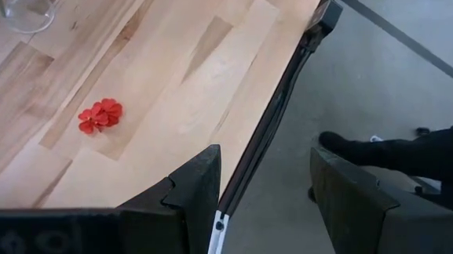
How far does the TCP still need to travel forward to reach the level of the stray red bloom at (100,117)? The stray red bloom at (100,117): 19.6 cm.
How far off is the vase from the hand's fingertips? Something like 38.8 cm.
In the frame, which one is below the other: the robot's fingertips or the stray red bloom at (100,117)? The robot's fingertips appear below the stray red bloom at (100,117) in the frame.
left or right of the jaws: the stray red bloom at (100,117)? Left, that's it.
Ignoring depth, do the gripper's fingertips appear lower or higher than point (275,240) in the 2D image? In the 2D image, the gripper's fingertips appear higher than point (275,240).
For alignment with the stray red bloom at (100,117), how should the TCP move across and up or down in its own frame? Move the gripper 19.1 cm left and 5.4 cm down.
